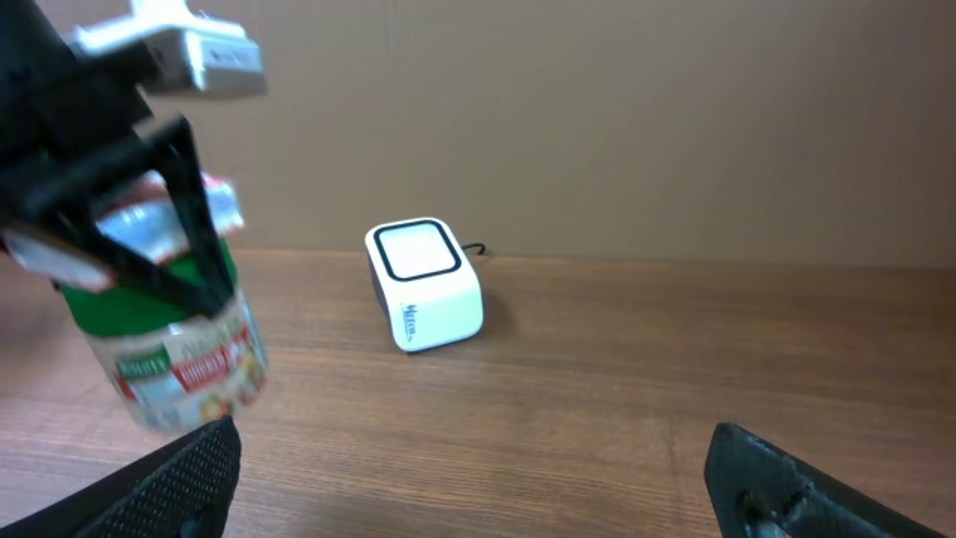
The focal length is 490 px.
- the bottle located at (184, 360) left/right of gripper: Left.
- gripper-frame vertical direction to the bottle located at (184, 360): Down.
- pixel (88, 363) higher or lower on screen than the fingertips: Higher.
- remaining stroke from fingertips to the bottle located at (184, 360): 0.094 m.
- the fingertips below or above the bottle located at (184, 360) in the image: Below.
